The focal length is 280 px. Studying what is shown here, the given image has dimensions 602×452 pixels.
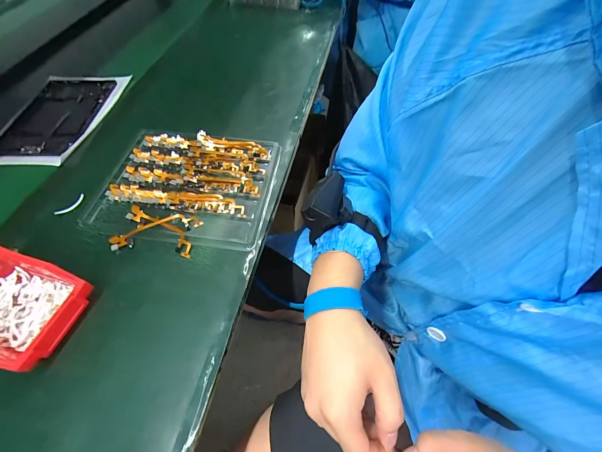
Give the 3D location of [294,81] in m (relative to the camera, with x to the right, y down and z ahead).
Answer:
(-0.016, -0.344, 0.678)

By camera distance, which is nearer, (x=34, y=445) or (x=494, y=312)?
(x=494, y=312)

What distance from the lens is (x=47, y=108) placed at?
63.4 cm

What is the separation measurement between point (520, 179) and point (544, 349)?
0.13m

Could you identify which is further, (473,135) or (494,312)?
(494,312)

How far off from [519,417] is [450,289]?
118mm

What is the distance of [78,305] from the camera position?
0.35m

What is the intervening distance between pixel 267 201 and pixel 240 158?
10.8 centimetres

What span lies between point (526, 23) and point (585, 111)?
0.06 m

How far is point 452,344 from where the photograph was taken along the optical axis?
0.29 meters

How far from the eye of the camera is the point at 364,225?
0.32 meters

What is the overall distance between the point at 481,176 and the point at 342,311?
15.0 cm

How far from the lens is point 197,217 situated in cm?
43.8

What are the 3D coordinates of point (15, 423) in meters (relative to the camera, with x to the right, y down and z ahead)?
(-0.301, 0.208, 0.300)

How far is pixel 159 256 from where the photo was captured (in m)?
0.41

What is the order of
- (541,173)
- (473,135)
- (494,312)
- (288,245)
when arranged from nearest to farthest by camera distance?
(541,173), (473,135), (494,312), (288,245)

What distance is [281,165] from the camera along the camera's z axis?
0.50 meters

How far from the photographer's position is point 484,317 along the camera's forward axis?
0.23 m

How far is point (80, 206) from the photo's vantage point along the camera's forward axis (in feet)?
1.51

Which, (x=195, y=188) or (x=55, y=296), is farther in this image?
(x=195, y=188)

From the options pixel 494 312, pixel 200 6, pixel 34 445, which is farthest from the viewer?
pixel 200 6

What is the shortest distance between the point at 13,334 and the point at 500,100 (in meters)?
0.55

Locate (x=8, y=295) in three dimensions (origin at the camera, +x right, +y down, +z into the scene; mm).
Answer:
(-387, 92, 376)
